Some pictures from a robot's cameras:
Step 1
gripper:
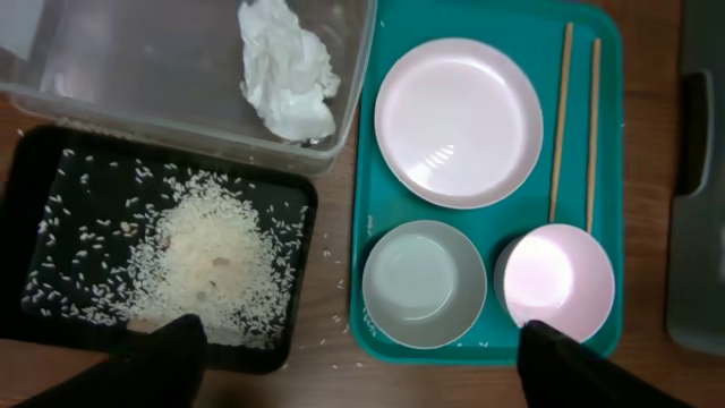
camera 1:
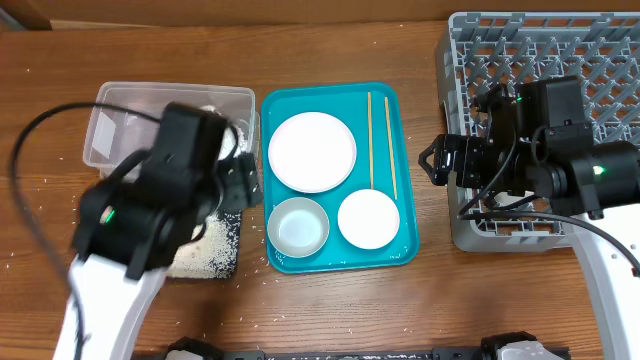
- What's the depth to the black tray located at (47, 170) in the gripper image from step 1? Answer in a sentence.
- The black tray located at (47, 170) in the gripper image from step 1 sits 13.7 in from the camera.
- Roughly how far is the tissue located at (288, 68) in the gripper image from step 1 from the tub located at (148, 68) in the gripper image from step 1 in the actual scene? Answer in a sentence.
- The actual distance between the tissue located at (288, 68) in the gripper image from step 1 and the tub located at (148, 68) in the gripper image from step 1 is close to 6.1 in.
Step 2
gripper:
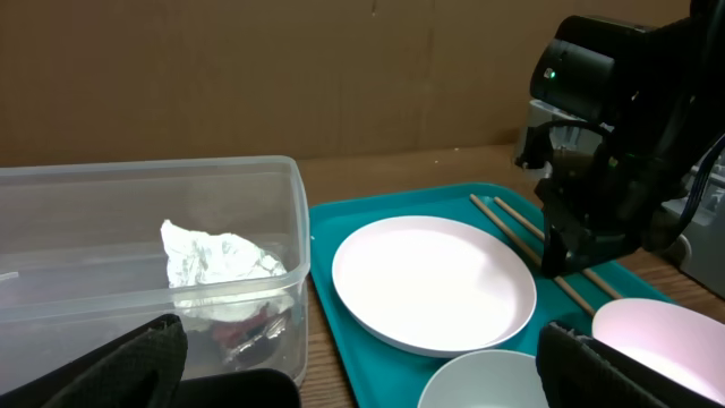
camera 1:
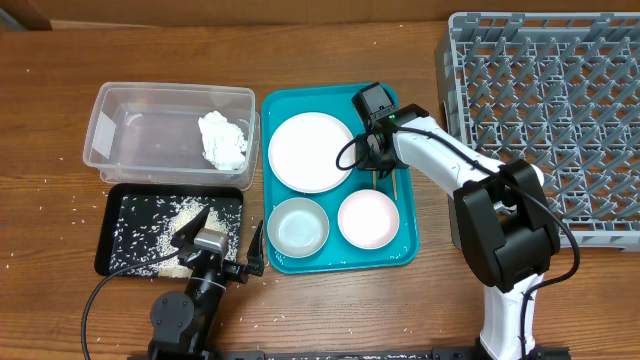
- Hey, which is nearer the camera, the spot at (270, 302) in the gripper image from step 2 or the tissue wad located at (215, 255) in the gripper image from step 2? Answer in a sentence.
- Of the tissue wad located at (215, 255) in the gripper image from step 2 and the spot at (270, 302) in the gripper image from step 2, the one nearer the lens is the spot at (270, 302) in the gripper image from step 2.
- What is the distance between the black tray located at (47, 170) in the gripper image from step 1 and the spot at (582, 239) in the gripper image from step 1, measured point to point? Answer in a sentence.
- Measured point to point, the black tray located at (47, 170) in the gripper image from step 1 and the spot at (582, 239) in the gripper image from step 1 are 21.0 in apart.
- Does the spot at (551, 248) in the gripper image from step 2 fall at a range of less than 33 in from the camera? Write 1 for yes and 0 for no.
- 1
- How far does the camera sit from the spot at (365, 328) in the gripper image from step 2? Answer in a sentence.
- The distance from the camera to the spot at (365, 328) in the gripper image from step 2 is 11.6 in.
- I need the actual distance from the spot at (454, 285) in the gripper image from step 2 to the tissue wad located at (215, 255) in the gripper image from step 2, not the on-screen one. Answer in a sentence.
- The 3D distance between the spot at (454, 285) in the gripper image from step 2 and the tissue wad located at (215, 255) in the gripper image from step 2 comes to 8.6 in.
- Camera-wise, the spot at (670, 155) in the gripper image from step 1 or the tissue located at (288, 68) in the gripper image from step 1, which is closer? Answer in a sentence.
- Depth-wise, of the spot at (670, 155) in the gripper image from step 1 and the tissue located at (288, 68) in the gripper image from step 1, the nearer is the tissue located at (288, 68) in the gripper image from step 1.
